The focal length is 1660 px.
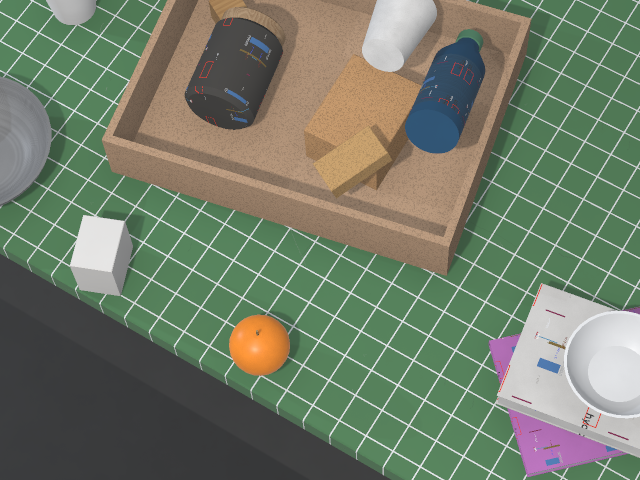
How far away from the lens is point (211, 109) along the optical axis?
73.33 inches

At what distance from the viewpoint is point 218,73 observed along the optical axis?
1.835 metres

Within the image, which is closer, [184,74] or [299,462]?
[184,74]

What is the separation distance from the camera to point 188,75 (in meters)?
1.933

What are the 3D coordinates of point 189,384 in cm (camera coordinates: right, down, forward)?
(-21.0, 23.3, 267.0)

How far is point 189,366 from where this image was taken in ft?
8.805

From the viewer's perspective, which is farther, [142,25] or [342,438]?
[142,25]

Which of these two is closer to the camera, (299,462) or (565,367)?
(565,367)

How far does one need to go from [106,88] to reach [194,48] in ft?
0.373

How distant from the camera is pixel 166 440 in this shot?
263.1cm

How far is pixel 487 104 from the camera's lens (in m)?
1.902

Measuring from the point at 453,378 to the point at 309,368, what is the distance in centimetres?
15.4

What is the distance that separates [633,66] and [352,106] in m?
0.342

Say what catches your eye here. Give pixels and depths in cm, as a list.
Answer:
- bottle (447, 95): 176.8 cm
- box (101, 255): 176.8 cm

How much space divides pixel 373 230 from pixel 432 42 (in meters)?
0.284

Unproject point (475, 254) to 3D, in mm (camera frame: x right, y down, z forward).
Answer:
(171, 16, 1825)

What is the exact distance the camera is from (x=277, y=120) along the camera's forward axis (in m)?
1.903

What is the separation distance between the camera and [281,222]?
1.845 meters
